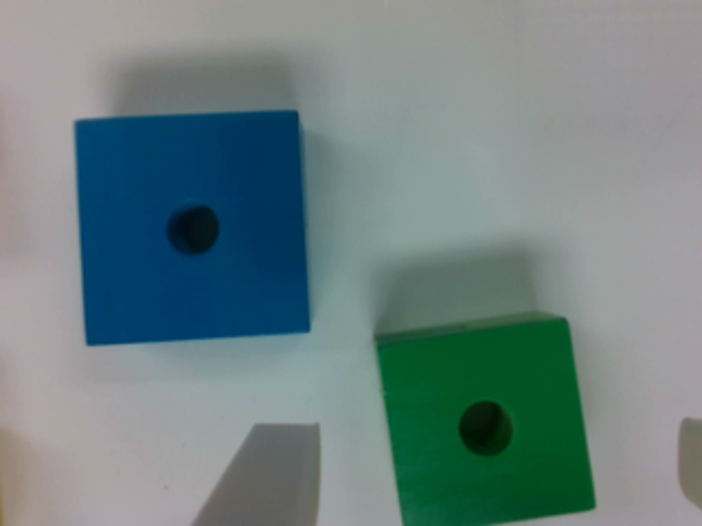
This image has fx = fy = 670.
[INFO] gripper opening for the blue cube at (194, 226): 2.7 in
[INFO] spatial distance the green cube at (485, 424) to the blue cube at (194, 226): 4.7 in
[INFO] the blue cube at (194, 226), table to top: 1.2 in
